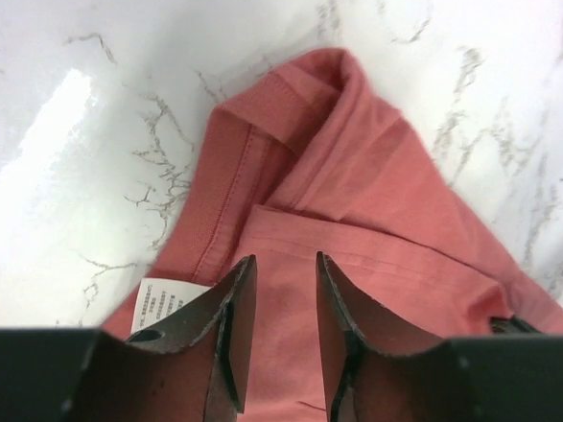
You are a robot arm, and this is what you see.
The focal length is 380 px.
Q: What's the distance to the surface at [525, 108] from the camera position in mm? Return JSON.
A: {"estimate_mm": 220}
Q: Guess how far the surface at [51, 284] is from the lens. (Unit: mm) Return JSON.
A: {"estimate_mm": 156}
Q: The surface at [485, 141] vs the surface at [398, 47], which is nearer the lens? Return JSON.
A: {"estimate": "surface at [398, 47]"}
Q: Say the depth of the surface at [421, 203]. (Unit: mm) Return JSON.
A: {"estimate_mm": 191}
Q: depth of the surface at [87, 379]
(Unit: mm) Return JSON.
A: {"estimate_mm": 35}
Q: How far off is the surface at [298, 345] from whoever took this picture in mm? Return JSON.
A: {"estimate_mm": 192}
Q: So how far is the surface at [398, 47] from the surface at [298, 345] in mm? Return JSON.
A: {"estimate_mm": 155}
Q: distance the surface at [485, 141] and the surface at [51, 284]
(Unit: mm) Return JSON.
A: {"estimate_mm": 235}
